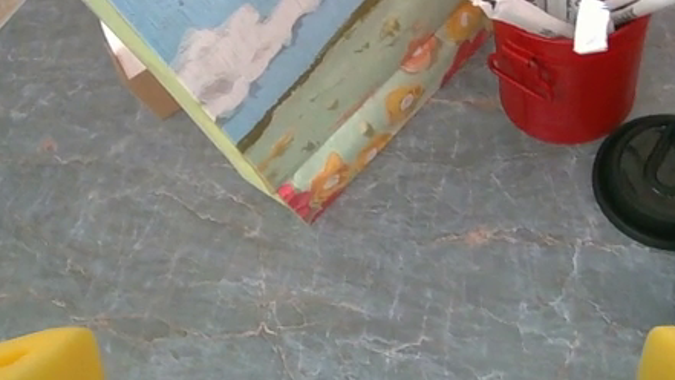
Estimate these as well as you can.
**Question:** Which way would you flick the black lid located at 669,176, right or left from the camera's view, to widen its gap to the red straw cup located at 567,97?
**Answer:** right

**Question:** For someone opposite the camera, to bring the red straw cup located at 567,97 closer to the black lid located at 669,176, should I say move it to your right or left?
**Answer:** left

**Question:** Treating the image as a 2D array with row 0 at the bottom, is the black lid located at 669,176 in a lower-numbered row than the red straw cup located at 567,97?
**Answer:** yes

